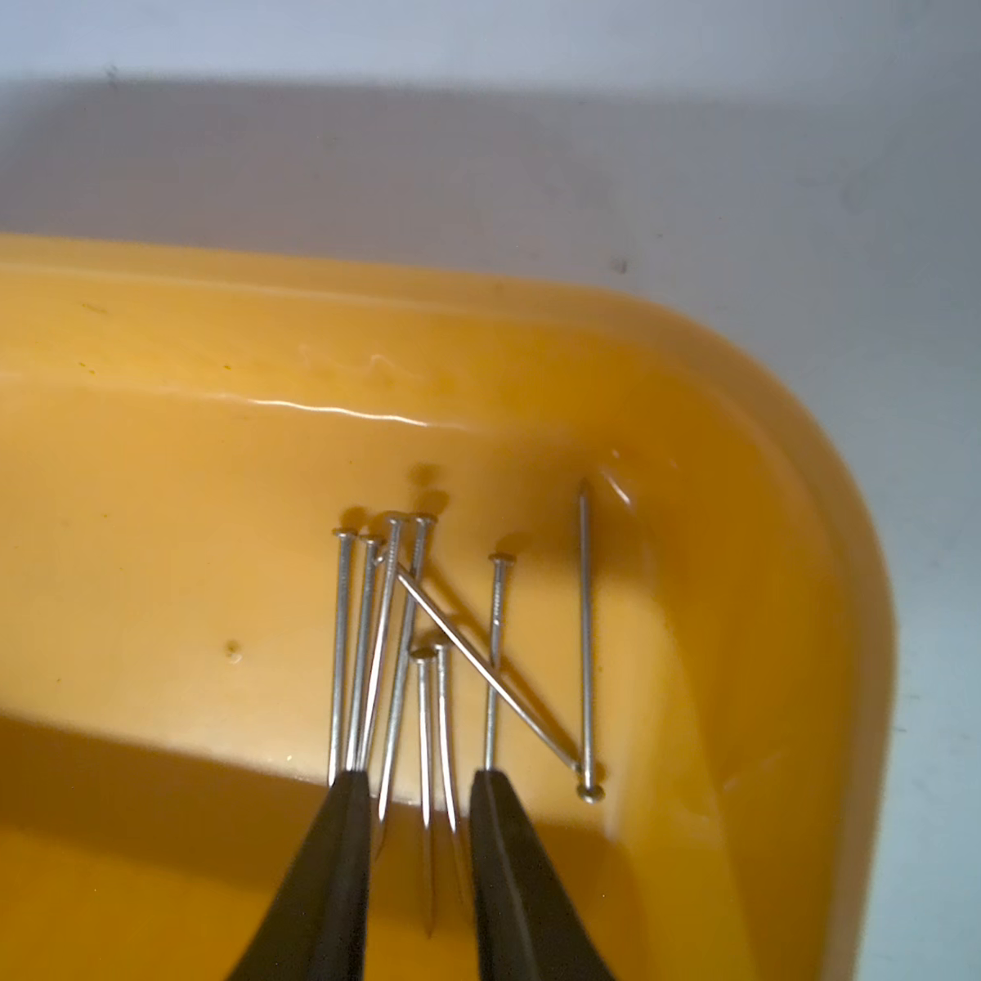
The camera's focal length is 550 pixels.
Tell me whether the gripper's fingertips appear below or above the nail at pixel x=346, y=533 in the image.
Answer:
below
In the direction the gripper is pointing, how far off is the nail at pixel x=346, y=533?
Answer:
0.061m
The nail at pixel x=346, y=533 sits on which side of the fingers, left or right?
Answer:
left
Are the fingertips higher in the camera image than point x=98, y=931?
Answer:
yes
